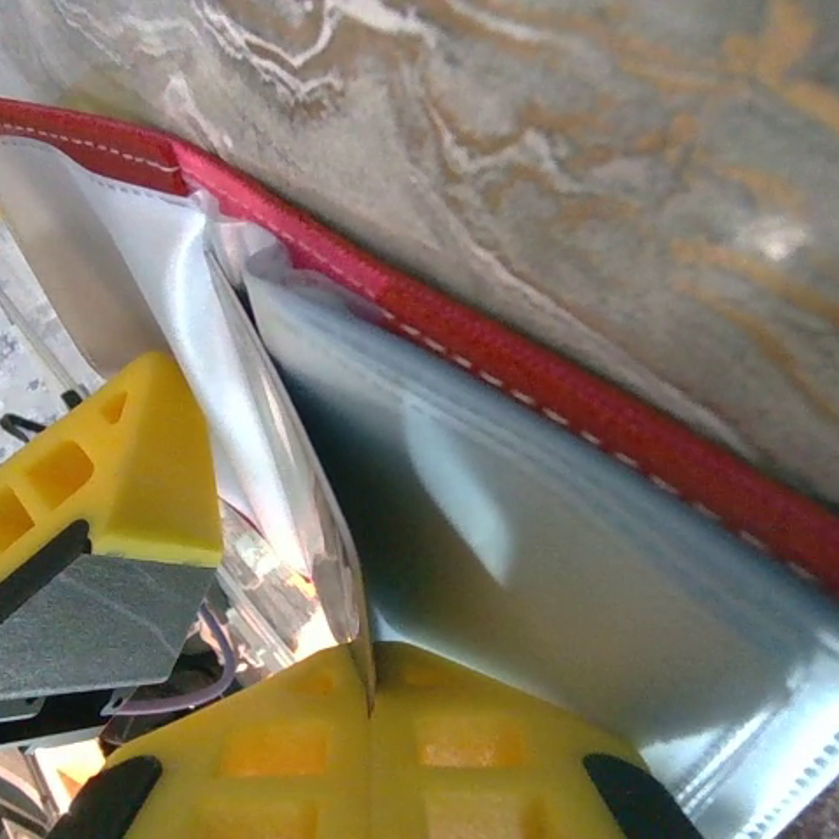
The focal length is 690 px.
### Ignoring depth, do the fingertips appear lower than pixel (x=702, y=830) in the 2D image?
No.

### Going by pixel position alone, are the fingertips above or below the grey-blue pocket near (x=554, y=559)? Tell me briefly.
The fingertips appear below the grey-blue pocket near (x=554, y=559) in the shot.

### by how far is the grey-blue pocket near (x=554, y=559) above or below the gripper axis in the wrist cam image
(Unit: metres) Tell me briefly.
Jog 0.035 m up.

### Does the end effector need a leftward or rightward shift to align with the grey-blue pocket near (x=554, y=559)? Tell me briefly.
Right, judging by the image.

